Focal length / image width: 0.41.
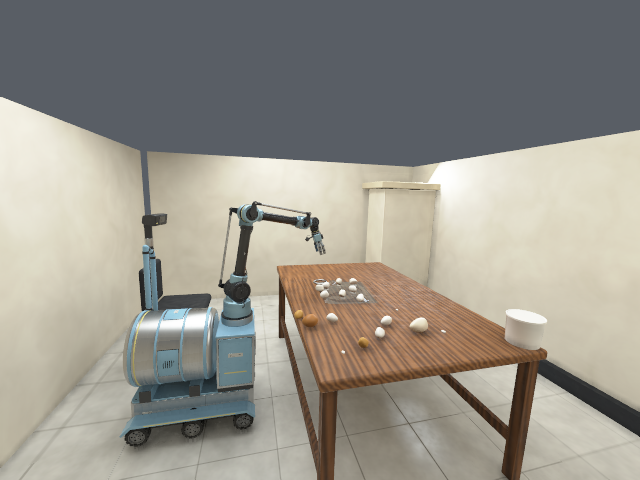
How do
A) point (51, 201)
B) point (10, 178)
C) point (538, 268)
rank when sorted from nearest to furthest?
point (10, 178), point (51, 201), point (538, 268)

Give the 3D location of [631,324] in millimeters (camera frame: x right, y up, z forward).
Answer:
(2034, -552, 1805)

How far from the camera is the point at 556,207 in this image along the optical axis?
223.9 cm

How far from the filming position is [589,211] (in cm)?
202.1

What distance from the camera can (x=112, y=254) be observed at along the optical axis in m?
2.606

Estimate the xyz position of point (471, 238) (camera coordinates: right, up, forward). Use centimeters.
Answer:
(170.1, 1.7, 310.5)

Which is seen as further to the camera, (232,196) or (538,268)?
(232,196)

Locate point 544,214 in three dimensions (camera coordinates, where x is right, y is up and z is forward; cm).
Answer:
(189.3, 21.5, 233.1)

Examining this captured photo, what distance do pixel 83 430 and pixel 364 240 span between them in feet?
11.399

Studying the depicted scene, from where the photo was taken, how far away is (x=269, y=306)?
3575 millimetres

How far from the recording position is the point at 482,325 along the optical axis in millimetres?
1551

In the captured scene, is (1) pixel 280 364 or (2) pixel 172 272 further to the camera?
(2) pixel 172 272

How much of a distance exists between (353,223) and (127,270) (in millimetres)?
2849

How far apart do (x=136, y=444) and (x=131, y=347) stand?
55.9 cm

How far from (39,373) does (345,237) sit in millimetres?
3309

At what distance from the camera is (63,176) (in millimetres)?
1935

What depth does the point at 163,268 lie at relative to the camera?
3569 mm

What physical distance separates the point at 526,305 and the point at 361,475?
80.87 inches

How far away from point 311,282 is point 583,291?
204.3 centimetres

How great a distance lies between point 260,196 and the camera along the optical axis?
3717mm

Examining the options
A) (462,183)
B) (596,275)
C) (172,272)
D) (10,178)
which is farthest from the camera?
(172,272)

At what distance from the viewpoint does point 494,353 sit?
1.270 metres

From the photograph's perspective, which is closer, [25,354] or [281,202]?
[25,354]
